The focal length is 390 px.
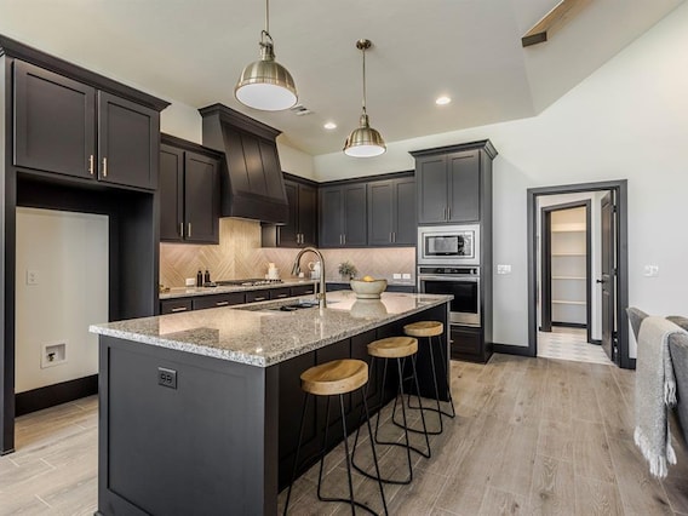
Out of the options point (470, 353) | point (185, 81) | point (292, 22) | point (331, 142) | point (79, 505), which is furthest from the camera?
point (331, 142)

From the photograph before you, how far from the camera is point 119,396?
5.76 ft

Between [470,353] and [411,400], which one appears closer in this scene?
[411,400]

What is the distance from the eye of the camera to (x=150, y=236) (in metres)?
3.39

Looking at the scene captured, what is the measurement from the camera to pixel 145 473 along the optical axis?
1.67 metres

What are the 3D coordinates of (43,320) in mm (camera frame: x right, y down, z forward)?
(-2537, 525, 3184)

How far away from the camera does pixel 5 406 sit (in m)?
2.41

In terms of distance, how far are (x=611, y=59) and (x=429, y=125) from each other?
82.5 inches

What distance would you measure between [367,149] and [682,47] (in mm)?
3748

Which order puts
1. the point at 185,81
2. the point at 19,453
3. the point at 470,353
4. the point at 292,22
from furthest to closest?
the point at 470,353 → the point at 185,81 → the point at 292,22 → the point at 19,453

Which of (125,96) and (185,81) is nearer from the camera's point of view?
(125,96)

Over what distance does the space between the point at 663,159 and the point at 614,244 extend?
39.7 inches

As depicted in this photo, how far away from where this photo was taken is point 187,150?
13.5 ft

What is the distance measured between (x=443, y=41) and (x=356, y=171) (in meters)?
3.25

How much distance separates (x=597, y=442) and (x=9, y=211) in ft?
13.8

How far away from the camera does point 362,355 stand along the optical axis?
293 centimetres

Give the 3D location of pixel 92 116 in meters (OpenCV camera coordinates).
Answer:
(-1.91, -1.07, 2.88)

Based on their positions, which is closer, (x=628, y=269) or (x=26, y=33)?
(x=26, y=33)

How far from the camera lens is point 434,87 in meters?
4.18

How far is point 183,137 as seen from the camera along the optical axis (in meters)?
4.41

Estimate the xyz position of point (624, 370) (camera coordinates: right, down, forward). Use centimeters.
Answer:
(312, 125, 446)

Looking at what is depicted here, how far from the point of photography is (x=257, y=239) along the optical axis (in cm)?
556

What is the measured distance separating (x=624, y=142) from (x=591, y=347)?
9.28 feet
